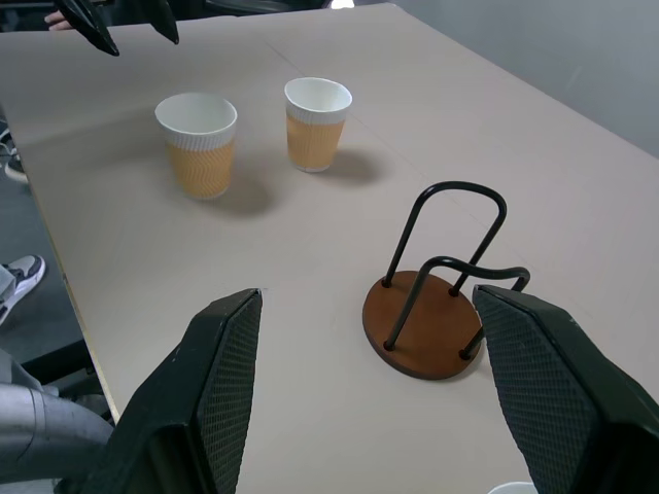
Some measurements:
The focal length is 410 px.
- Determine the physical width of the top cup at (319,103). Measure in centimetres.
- Maybe 6 centimetres.
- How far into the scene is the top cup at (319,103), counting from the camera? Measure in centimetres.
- 43 centimetres or so.
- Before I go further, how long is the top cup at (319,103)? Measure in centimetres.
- My estimate is 10 centimetres.
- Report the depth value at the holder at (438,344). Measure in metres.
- 0.33 metres, roughly.
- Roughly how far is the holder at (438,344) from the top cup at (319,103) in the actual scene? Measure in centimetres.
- Roughly 28 centimetres.
